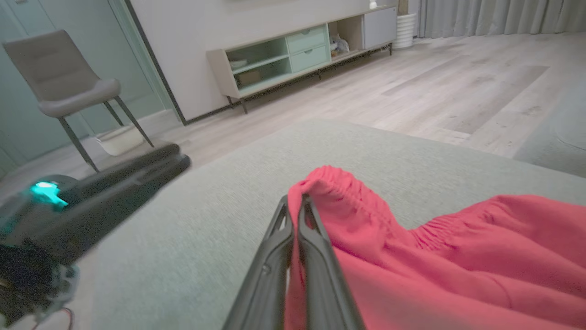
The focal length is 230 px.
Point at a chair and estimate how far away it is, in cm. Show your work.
Position in the image: (69, 86)
Edge pixels: (46, 115), (94, 72)
Apparent size = √((94 − 46)² + (115 − 72)²) = 64 px
Physical size ≈ 38.7 cm
Distance from the camera = focal length × physical size / apparent size = 230 × 38.7 / 64 = 139.1 cm
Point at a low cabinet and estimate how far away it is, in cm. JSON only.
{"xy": [297, 50], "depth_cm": 190.6}
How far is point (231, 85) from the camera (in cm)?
178.0
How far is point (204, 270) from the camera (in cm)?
22.1
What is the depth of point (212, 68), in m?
1.884
